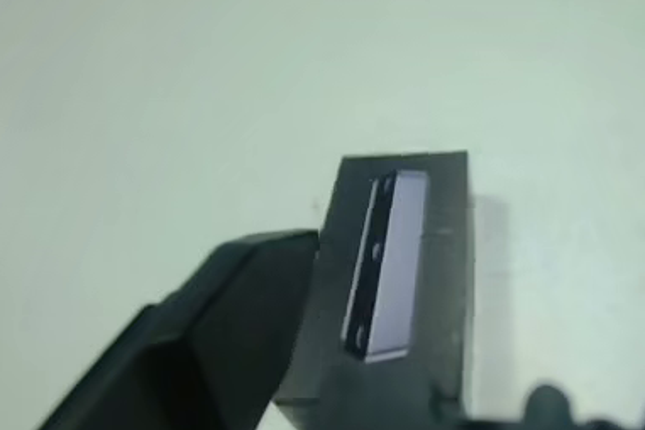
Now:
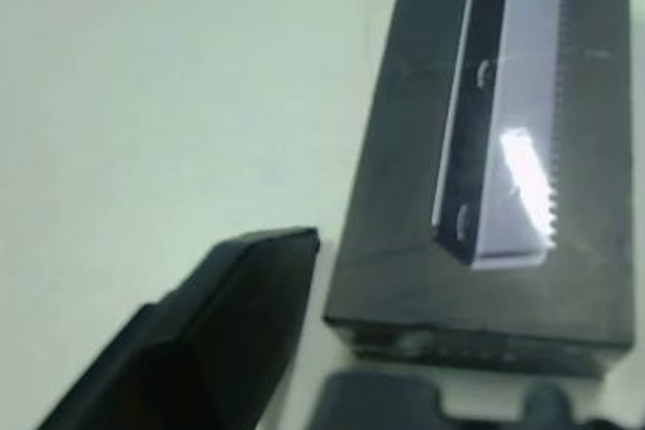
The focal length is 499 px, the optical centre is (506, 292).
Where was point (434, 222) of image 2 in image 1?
[343, 338]
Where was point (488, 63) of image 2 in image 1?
[379, 244]
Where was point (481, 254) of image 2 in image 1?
[370, 353]
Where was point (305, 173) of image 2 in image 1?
hidden
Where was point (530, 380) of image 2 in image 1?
out of view
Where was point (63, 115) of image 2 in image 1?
[112, 305]
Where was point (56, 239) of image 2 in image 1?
hidden
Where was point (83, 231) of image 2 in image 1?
hidden
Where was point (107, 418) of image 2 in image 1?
on the gripper
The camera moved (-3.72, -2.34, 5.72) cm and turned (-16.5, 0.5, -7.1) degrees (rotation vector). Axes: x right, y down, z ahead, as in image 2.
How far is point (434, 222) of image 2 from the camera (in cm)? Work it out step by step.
Match in image 1: (343, 338)
Lens distortion: small
Without the rotation = (343, 338) rotated by (16.5, -0.5, 7.1) degrees = (339, 172)
Disparity in x = 339 - 434 = -95 px
Pixels from centre = 339 - 506 = -167 px
Depth = (focal length * move right - pixels from centre * move ahead) / disparity = (499 * (-3.72) - (-167) * 5.72) / (-95) = (-1856.28 - (-955.24)) / (-95) = -901.04 / (-95) = 9.5 cm
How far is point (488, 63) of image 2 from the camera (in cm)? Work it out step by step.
Match in image 1: (379, 244)
Lens distortion: small
Without the rotation = (379, 244) rotated by (16.5, -0.5, 7.1) degrees = (381, 73)
Disparity in x = 381 - 488 = -107 px
Pixels from centre = 381 - 506 = -125 px
Depth = (focal length * move right - pixels from centre * move ahead) / disparity = (499 * (-3.72) - (-125) * 5.72) / (-107) = (-1856.28 - (-715)) / (-107) = -1141.28 / (-107) = 10.7 cm
